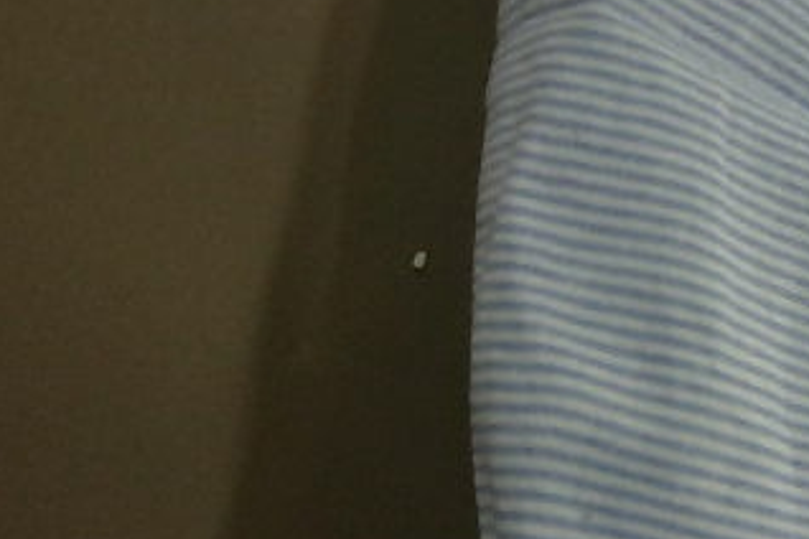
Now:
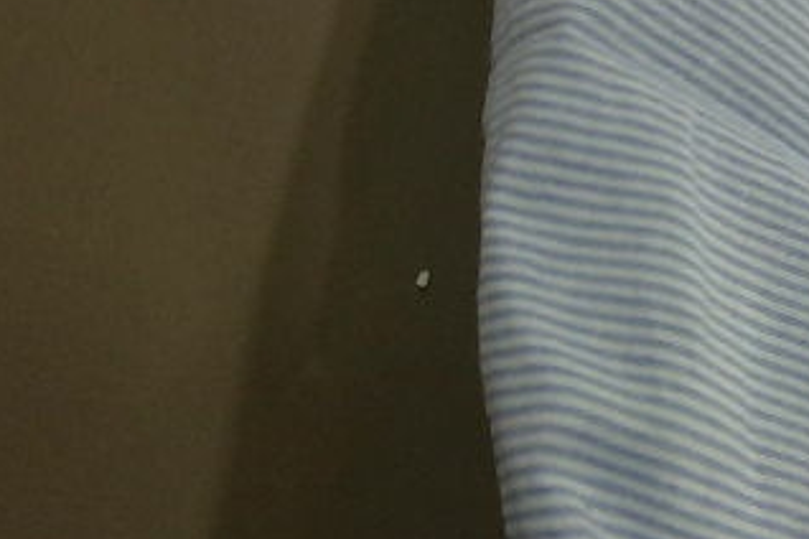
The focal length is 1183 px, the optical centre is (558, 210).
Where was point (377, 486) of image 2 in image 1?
[378, 483]
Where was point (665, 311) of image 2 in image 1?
[686, 307]
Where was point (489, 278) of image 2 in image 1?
[497, 266]
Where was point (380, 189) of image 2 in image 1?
[377, 172]
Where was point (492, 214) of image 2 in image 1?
[507, 200]
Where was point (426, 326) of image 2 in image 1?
[427, 315]
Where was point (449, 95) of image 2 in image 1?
[448, 73]
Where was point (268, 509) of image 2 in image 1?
[263, 509]
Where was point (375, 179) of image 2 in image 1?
[372, 161]
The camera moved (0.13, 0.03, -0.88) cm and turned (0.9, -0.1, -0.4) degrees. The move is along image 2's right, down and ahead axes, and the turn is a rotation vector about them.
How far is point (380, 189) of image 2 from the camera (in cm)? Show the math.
Match in image 1: (377, 172)
Lens distortion: small
Corrected for the turn = (377, 172) rotated by (-0.9, 0.1, 0.4) degrees = (379, 189)
Parallax in x = 379 − 380 = -1 px, too small to triangulate
Depth by eye ≈ 19.3 cm
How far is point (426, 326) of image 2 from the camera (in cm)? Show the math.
Match in image 1: (427, 315)
Lens distortion: small
Corrected for the turn = (427, 315) rotated by (-0.9, 0.1, 0.4) degrees = (428, 333)
Parallax in y = 333 − 326 = 7 px, too small to triangulate
Depth by eye ≈ 19.1 cm
